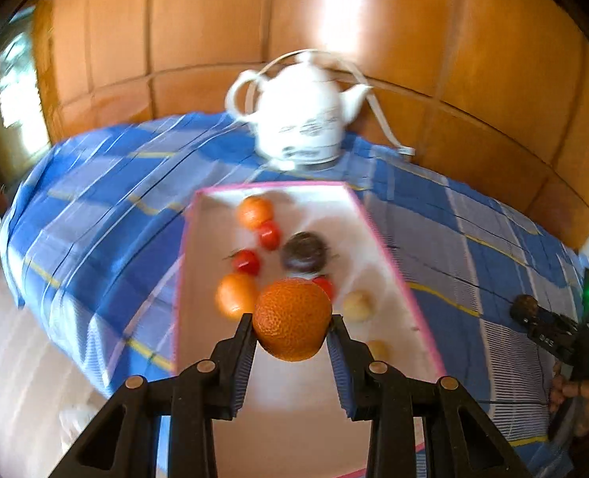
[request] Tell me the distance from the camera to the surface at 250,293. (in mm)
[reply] Roughly 178 millimetres.
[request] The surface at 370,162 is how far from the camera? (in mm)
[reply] About 440 millimetres.
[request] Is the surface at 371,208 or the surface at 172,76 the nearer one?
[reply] The surface at 371,208 sits closer.
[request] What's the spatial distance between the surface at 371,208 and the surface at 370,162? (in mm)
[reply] Looks like 172 millimetres.
